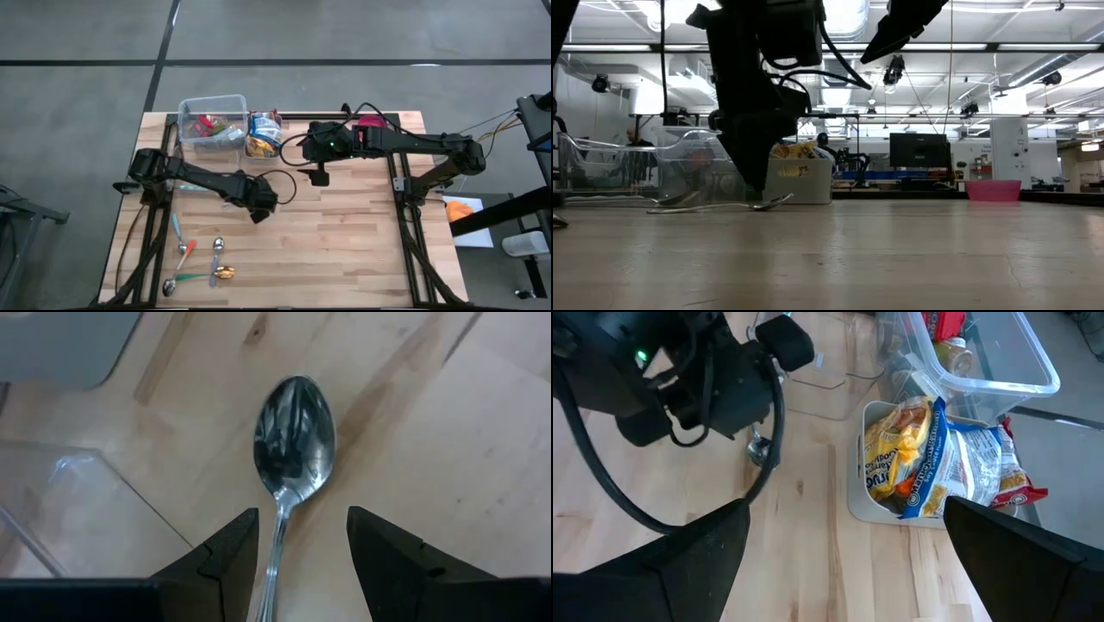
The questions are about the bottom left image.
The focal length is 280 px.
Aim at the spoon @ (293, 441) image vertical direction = up
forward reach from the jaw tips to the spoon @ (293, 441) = 0.012 metres
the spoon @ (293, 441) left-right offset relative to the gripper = left: 0.004 metres
